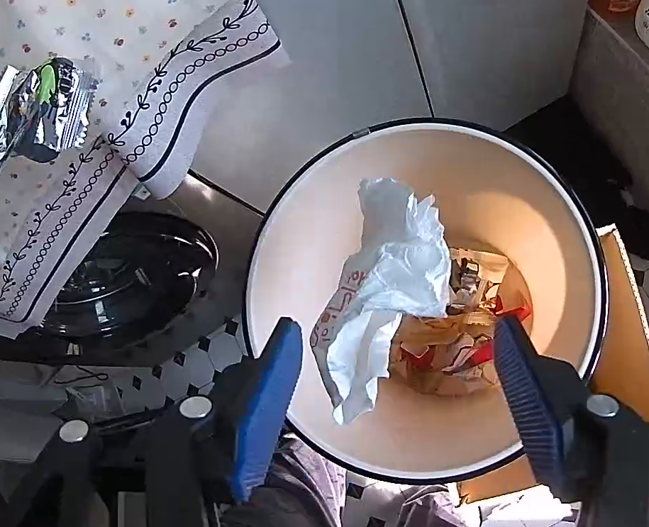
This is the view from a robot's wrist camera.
Check: the surface at [429, 459] nearer than 53 cm to camera? (Y/N) -> Y
How long would a straight line from the surface at [150, 376] to the surface at [426, 55] be (cm)? -> ~112.0 cm
Estimate how far from the lens the surface at [408, 493] is. (in cm) -> ~89.6 cm
i need the depth for the surface at [201, 428]
(in cm) -> ~7.8 cm
Need depth of the surface at [171, 374] from the camera. (in cm) -> ~117.1 cm
